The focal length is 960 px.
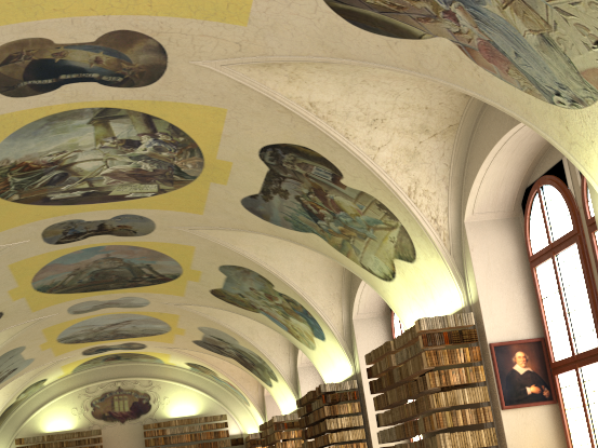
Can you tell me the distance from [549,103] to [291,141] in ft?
17.0

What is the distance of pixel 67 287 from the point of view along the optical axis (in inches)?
973

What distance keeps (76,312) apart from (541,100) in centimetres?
1982

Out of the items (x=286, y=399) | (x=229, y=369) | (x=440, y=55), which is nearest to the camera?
(x=440, y=55)

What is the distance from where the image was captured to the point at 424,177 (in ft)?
48.8

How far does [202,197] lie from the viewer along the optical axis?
60.3 feet

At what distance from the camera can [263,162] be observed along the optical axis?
634 inches

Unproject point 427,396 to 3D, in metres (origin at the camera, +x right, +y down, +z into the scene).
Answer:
(1.93, 2.61, 14.53)

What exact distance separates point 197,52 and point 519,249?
19.5 feet

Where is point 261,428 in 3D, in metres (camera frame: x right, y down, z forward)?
(-1.28, 6.92, 32.18)

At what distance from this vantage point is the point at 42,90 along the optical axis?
13399 millimetres

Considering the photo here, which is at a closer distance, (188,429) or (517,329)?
(517,329)

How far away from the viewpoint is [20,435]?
37.4m

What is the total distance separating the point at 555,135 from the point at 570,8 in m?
1.90

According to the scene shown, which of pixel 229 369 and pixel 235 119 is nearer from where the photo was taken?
pixel 235 119

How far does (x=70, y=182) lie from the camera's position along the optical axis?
17.3 meters

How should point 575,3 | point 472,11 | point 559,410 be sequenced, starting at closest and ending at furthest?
1. point 575,3
2. point 472,11
3. point 559,410

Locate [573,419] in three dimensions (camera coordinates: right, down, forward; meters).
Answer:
(3.94, 2.82, 14.05)

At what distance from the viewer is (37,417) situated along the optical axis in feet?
124

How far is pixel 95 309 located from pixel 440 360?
52.2 ft

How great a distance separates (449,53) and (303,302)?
1220cm

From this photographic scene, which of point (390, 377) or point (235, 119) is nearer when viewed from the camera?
point (235, 119)

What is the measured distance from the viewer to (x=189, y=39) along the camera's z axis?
489 inches
